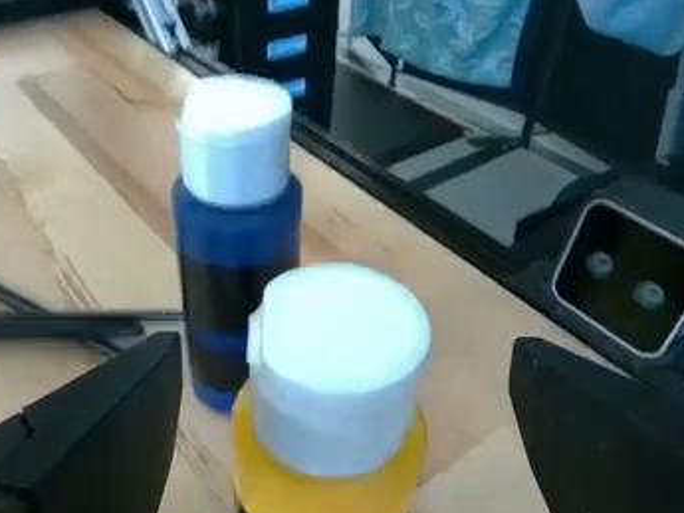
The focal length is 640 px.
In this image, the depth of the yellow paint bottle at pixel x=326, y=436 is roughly 9.1 cm.
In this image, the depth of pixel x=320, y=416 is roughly 8.9 cm.
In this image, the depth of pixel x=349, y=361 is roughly 8.8 cm.
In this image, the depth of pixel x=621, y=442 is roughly 7.9 cm.
